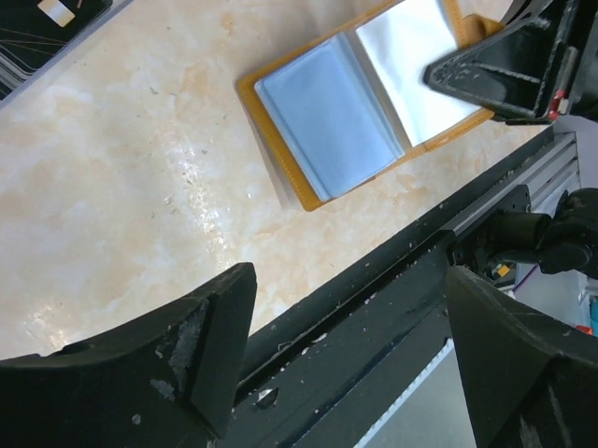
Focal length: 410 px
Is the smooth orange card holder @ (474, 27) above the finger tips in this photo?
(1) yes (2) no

(1)

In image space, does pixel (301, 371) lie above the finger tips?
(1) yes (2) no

(2)

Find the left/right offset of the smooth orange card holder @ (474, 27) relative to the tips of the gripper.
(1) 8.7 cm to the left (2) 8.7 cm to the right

(2)

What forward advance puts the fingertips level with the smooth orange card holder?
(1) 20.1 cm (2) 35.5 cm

(1)

